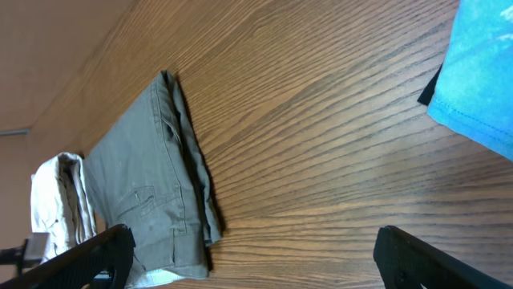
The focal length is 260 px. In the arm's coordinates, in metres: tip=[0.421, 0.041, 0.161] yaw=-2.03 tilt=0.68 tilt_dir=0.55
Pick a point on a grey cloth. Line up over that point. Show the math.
Grey cloth: at (148, 180)
Where the gripper would land: (361, 169)
Gap right in the image ~ -0.317 m
Gap up in the image ~ -0.051 m
Image right, in the arm's axes = (cos(yaw), sin(yaw)) = (cos(-2.03), sin(-2.03)) = (-0.443, -0.896)
Image up, in the arm's axes = (-sin(yaw), cos(yaw)) = (0.896, -0.443)
Move = gap right * image right + gap up * image up = -0.317 * (-0.443, -0.896) + (-0.051) * (0.896, -0.443) = (0.095, 0.307) m
New position = tip + move = (0.421, 0.041) + (0.095, 0.307) = (0.516, 0.348) m
Distance to move = sqrt(0.095**2 + 0.307**2) = 0.321 m
Lined up before moving (within 0.02 m)? 0.321 >= 0.02, so no
